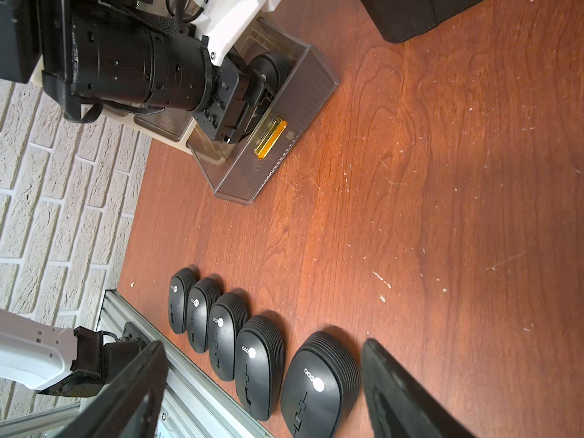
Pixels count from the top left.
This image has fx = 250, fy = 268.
Operator: Where does the sixth mouse at pixel 273,64 lie vertically with respect to the gripper's line of approach, according to the wrist camera?
Robot: Approximately 10.5 cm up.
Operator: What's the spacing between the jaw tips and the drawer at pixel 264,176?
Robot: About 25.3 cm straight-line.
Operator: How far ahead of the fingertips is the sixth mouse at pixel 273,64, measured along the gripper's pointing direction?
Robot: Approximately 23.5 cm.
Operator: How far across, left or right, is the sixth mouse at pixel 273,64 from the jaws?
Robot: Estimate: 0.5 cm right.
